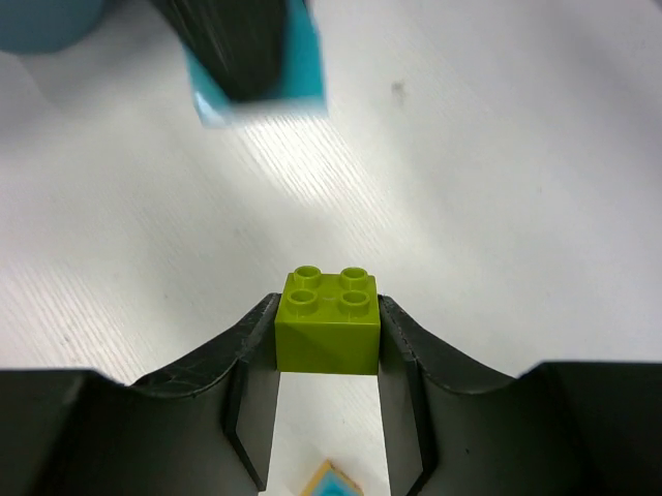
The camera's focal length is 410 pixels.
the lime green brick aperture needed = 3.0 cm
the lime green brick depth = 12.2 cm
